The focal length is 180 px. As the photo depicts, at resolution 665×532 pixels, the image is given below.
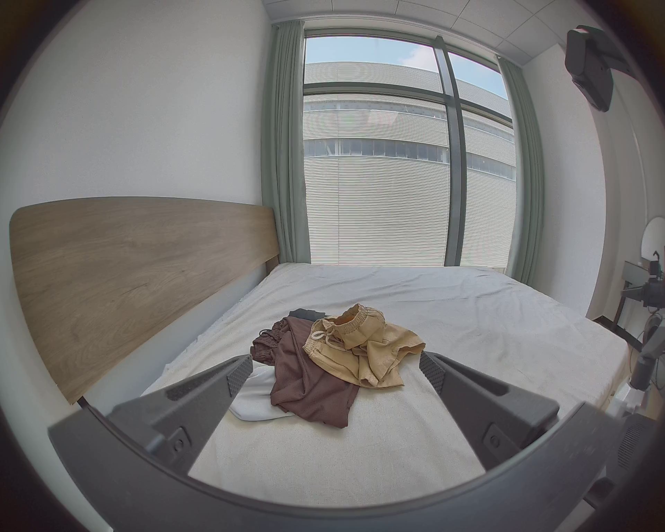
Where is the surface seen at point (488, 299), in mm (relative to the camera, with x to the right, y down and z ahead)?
(860, 185, 781)

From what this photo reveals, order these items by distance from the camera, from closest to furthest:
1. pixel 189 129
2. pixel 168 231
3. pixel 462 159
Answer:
pixel 168 231, pixel 189 129, pixel 462 159

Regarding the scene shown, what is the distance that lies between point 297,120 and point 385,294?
4.695 ft

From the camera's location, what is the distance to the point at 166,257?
0.442m

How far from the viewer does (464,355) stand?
0.452m

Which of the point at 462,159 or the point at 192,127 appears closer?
the point at 192,127

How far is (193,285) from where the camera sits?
1.822 ft

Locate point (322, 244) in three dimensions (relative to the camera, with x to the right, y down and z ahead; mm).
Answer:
(-85, -198, 1597)

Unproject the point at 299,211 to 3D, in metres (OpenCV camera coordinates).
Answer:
(-0.257, -0.437, 1.380)

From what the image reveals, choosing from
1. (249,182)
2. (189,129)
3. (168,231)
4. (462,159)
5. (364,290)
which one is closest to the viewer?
(168,231)

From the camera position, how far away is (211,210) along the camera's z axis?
26.59 inches

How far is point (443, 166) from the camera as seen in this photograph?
139.5 cm

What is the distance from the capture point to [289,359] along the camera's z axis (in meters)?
0.404

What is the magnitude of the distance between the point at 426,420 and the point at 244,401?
394mm

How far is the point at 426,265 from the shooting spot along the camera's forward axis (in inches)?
64.31

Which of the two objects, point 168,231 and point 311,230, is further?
point 311,230

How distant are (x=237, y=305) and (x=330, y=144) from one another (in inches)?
57.34

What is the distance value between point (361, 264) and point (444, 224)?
0.899 metres

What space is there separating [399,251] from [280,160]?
1290 mm

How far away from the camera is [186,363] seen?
15.14 inches

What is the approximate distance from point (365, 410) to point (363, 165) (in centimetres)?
163.5

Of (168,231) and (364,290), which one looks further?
(364,290)

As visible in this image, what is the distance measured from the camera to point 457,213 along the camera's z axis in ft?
4.603
